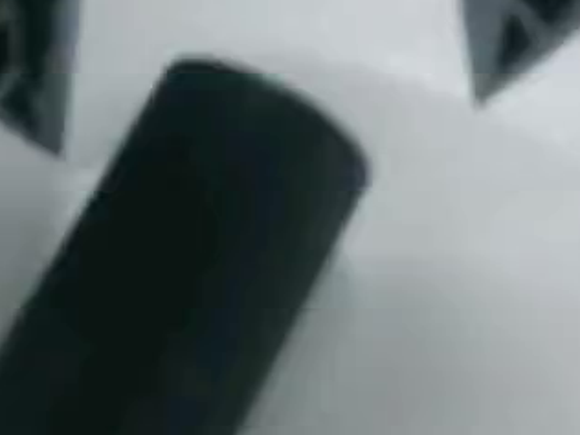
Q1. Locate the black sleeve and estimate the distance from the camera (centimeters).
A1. <158, 316>, 12.0 cm

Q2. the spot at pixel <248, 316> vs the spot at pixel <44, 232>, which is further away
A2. the spot at pixel <44, 232>

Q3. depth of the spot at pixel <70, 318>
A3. approximately 12.1 cm

